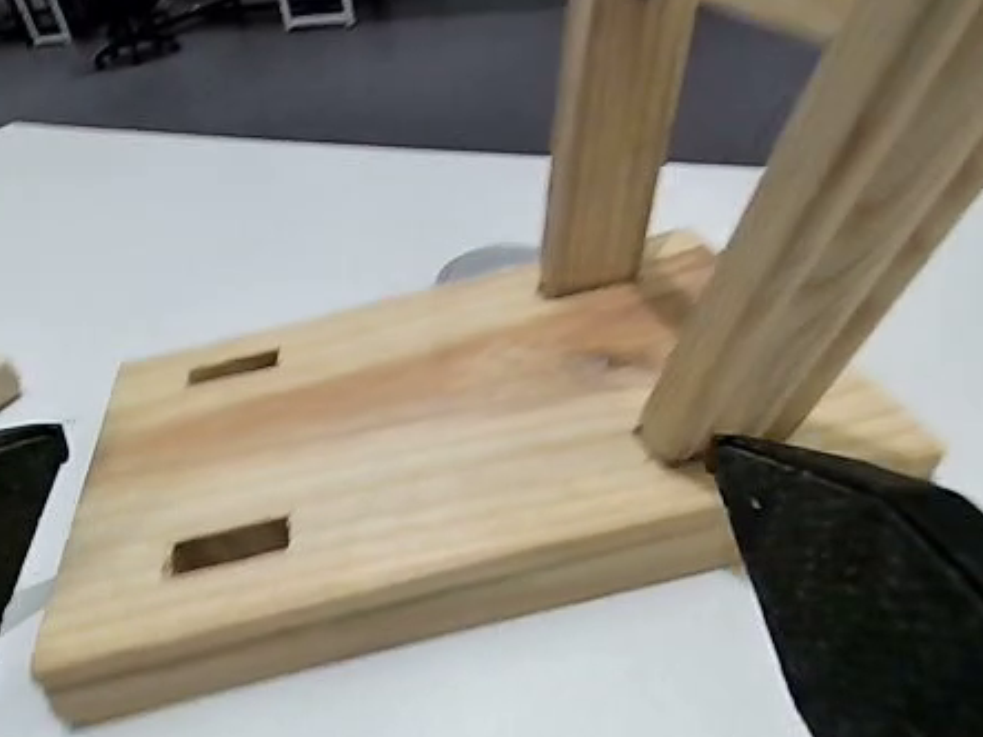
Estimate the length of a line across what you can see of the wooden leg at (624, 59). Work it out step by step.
Real size ≈ 3.6 cm
Edges: (565, 49), (683, 70)
Apparent size = √((683 − 565)² + (70 − 49)²) = 120 px
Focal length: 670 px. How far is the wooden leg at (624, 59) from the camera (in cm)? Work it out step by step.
Depth = focal length × real size ÷ apparent size = 670 × 3.6 ÷ 120 = 20.1 cm
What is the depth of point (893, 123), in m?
0.108
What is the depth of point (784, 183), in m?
0.123
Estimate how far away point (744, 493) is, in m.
0.089
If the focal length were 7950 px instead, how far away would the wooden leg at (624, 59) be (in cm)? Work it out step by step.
Depth = focal length × real size ÷ apparent size = 7950 × 3.6 ÷ 120 = 238.5 cm
